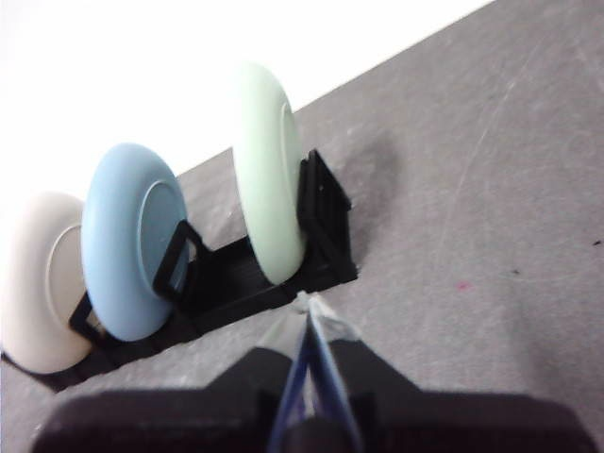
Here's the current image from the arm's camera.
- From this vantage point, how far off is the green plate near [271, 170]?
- 30.3 cm
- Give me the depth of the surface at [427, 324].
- 30.7 cm
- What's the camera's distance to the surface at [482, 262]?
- 31.8 cm
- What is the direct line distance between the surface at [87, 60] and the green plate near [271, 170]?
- 61.8 cm
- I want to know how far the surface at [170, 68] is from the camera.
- 74.8 cm
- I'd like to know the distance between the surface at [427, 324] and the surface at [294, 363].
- 23.5 cm
